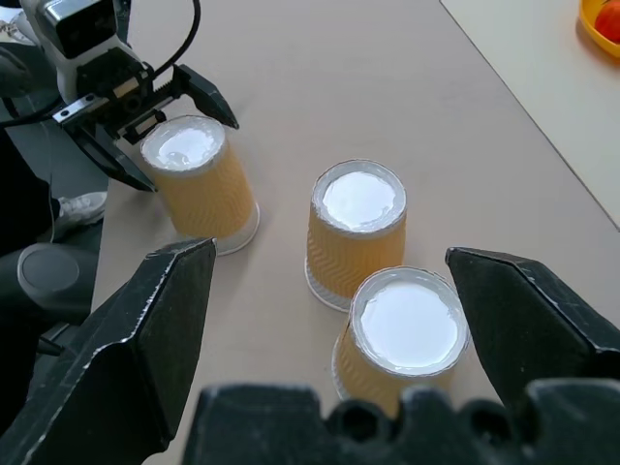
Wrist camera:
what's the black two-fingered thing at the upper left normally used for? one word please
gripping
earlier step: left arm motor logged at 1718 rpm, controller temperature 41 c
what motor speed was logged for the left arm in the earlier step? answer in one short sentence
the left arm motor was logged at 1718 rpm.
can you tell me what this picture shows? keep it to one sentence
three orange-tan ribbed cups with white tops stand on a pale table, with one robot gripper at the farthest cup and the camera's own black gripper fingers near the other two.
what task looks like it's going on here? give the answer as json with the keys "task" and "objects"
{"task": "handling cups with robot grippers", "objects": ["cups"]}
I want to know how far the spot at pixel (429,281) is from the camera.
Around 0.190 metres.
